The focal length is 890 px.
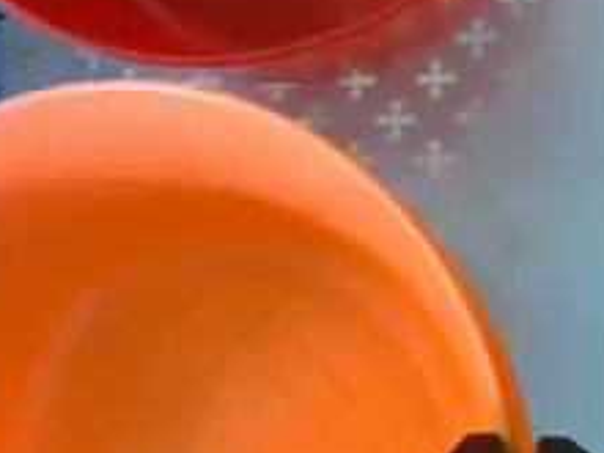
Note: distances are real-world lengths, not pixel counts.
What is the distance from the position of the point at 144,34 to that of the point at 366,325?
7.5cm

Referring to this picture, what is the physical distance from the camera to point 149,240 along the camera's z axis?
5.51 inches

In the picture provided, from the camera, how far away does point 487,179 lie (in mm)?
167

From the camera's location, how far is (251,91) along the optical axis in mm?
184

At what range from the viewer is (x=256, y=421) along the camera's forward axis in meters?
0.14

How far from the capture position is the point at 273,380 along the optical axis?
0.467 ft

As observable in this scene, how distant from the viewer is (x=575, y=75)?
0.17 m

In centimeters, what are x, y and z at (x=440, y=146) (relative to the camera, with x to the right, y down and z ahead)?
(2.7, -1.5, 17.1)

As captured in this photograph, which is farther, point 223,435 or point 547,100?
point 547,100

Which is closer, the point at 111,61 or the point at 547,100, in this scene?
the point at 547,100

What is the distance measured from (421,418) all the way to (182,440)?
0.04 meters

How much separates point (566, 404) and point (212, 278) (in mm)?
68

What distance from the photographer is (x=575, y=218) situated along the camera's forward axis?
162mm

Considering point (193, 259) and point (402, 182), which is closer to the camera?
point (193, 259)

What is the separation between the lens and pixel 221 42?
186 mm

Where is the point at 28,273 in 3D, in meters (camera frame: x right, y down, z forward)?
(-0.040, 0.008, 0.142)

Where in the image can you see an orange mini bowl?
(89,432)

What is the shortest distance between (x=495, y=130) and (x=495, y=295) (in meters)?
0.03
